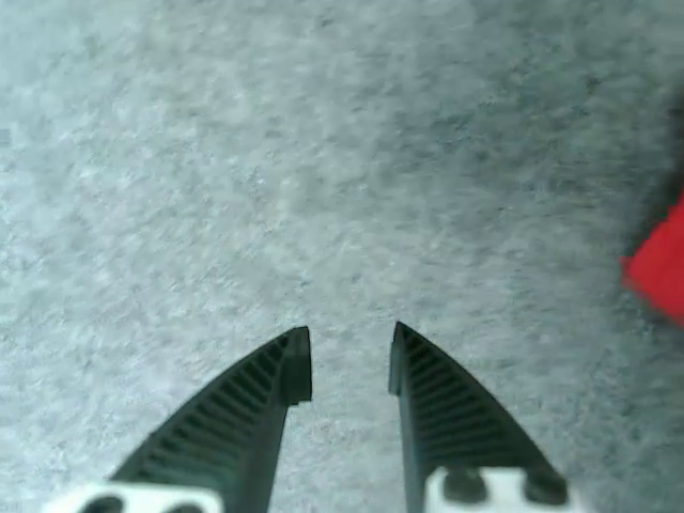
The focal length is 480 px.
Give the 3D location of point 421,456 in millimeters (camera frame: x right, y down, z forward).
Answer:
(14, 35, 85)

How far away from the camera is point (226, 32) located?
18.8cm

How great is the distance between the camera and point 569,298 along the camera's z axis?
0.676ft

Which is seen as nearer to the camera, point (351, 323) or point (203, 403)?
point (203, 403)

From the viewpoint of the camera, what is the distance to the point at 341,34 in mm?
186

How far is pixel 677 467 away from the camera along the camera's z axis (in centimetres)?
22.4

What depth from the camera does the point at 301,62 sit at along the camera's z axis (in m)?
0.19

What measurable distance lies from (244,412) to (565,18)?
180 millimetres

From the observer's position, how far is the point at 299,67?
0.622ft

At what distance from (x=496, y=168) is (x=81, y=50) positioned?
0.17m

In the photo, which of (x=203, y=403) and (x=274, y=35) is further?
(x=274, y=35)

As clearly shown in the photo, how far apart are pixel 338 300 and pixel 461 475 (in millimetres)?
138

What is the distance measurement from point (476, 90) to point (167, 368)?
18.0 centimetres

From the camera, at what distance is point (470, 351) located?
21.4 cm

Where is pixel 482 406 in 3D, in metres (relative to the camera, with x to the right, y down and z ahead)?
(0.029, 0.030, 0.099)

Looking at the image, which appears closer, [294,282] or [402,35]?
[402,35]

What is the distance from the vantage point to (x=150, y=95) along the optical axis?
0.19 m
